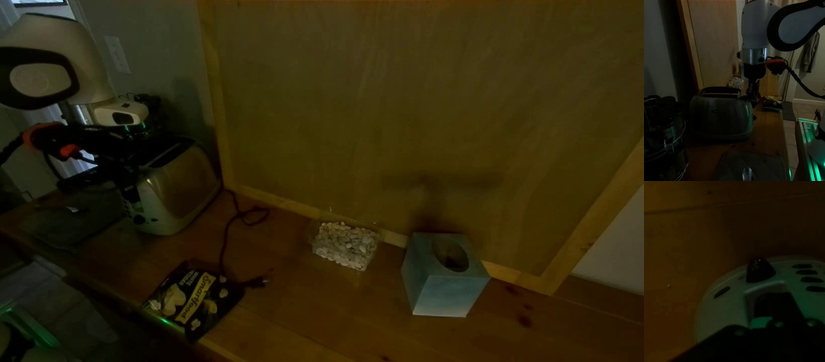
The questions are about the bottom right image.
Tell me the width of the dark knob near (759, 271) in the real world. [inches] approximately 0.9 in
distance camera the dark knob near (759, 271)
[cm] approximately 22.3 cm
